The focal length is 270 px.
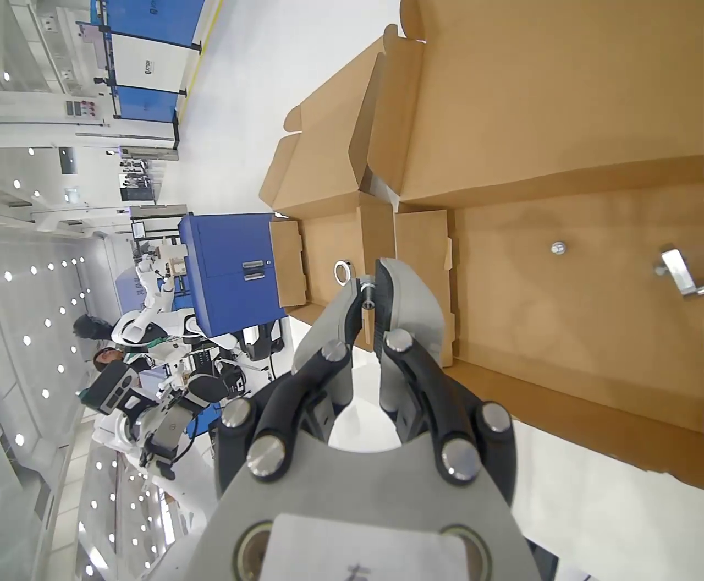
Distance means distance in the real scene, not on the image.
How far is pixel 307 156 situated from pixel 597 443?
0.587 meters

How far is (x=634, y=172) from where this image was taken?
171 millimetres

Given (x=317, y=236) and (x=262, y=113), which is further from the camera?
(x=262, y=113)

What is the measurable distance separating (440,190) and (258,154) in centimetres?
265.8

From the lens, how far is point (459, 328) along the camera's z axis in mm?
347

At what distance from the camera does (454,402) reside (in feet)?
0.223

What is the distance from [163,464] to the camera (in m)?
0.347

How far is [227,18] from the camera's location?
263.0cm

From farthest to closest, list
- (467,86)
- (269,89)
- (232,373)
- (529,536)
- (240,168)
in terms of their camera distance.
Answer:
(232,373)
(240,168)
(269,89)
(529,536)
(467,86)

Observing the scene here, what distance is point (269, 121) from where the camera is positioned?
7.241 ft

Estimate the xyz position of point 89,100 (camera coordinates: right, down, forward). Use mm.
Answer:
(-4411, -2926, 3750)

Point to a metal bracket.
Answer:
(677, 270)

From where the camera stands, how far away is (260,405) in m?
0.074

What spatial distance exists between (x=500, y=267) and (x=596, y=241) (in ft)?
0.289

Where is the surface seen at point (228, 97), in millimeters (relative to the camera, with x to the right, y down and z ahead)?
(-1490, -2087, 2866)

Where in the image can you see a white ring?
(345, 270)

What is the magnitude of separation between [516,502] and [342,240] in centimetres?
47.5

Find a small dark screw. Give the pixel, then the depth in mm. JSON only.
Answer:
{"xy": [368, 298], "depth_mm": 118}

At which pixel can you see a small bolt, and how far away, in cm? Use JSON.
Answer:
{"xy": [557, 250], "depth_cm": 24.3}

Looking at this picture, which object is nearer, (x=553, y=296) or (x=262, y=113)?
(x=553, y=296)

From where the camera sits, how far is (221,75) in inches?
116.15
